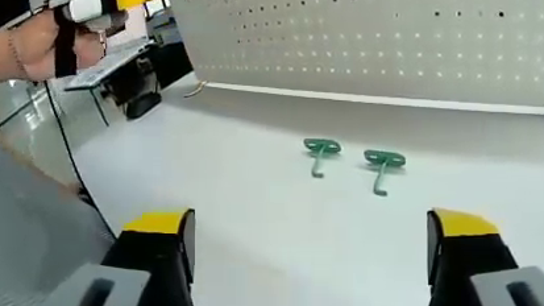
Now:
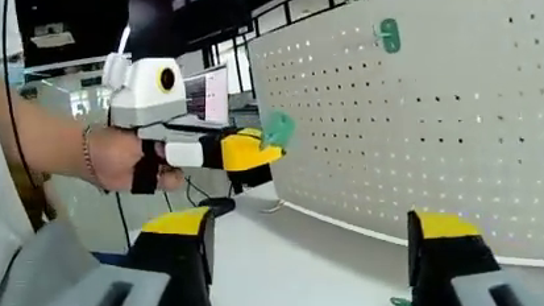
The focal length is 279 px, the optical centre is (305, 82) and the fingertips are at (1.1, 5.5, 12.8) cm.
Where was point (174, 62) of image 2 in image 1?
out of view
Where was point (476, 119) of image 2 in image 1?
out of view
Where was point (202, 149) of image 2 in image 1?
out of view
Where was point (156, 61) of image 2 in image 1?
out of view
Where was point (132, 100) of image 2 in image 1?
out of view
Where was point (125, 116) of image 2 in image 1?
out of view
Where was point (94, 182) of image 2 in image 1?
[23, 77]
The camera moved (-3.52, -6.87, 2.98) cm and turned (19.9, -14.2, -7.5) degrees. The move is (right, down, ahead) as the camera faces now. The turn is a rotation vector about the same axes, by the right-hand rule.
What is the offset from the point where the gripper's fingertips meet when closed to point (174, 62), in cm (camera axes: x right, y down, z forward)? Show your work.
In image 1: out of view, so can't triangulate
Estimated depth ≈ 26.2 cm
Right of the camera ≈ -13.3 cm
Down from the camera ≈ -2.0 cm
From the fingertips = (right, down, depth) - fingertips = (-13.3, -2.0, 26.2) - (1.1, 5.5, 12.8) = (-14.4, -7.5, 13.4) cm
Is that point where the fingertips would close? no
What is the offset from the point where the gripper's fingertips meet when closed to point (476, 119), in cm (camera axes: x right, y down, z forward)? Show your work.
In image 1: out of view, so can't triangulate
Estimated depth ≈ 27.3 cm
Right of the camera ≈ 19.4 cm
Down from the camera ≈ 4.2 cm
From the fingertips = (right, down, depth) - fingertips = (19.4, 4.2, 27.3) - (1.1, 5.5, 12.8) = (18.3, -1.3, 14.5) cm
Is that point where the fingertips would close? no
